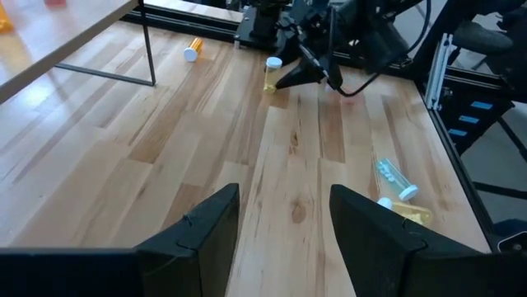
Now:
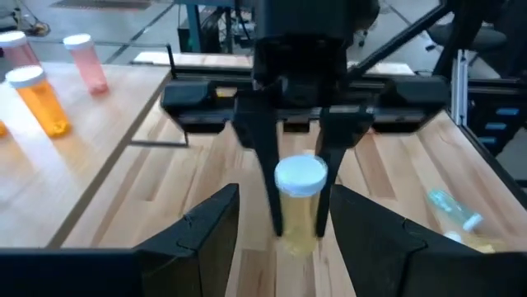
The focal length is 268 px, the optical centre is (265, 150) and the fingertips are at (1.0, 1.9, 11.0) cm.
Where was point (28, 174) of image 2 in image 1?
out of view
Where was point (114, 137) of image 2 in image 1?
[56, 42]
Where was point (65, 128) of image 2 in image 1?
[4, 26]
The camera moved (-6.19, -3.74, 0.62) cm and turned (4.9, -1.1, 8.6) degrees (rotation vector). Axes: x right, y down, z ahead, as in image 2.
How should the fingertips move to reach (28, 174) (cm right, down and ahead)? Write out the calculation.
Same point in image 1: out of view, so can't triangulate
Depth: about 22.1 cm
Right of the camera: about -19.9 cm
Down from the camera: about 2.0 cm
From the fingertips = (right, down, depth) - fingertips = (-19.9, 2.0, 22.1) - (1.0, 1.9, 11.0) = (-20.9, 0.1, 11.1) cm
Is that point where the fingertips would close? no
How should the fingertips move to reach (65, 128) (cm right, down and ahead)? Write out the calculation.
Same point in image 1: (4, 26)
Lens distortion: small
Corrected for the turn = (4, 26) rotated by (-4.9, 1.1, -8.6) degrees = (8, 92)
Shift in x = 8 - 65 = -57 px
Pixels from centre = 8 - 265 = -257 px
Depth = (focal length * move right - pixels from centre * move ahead) / shift = (268 * (-6.19) - (-257) * 0.62) / (-57) = (-1658.92 - (-159.34)) / (-57) = -1499.58 / (-57) = 26.3 cm
Right of the camera: about -19.9 cm
Down from the camera: about -2.2 cm
From the fingertips = (right, down, depth) - fingertips = (-19.9, -2.2, 26.3) - (1.0, 1.9, 11.0) = (-20.9, -4.1, 15.3) cm
Is that point where the fingertips would close? no
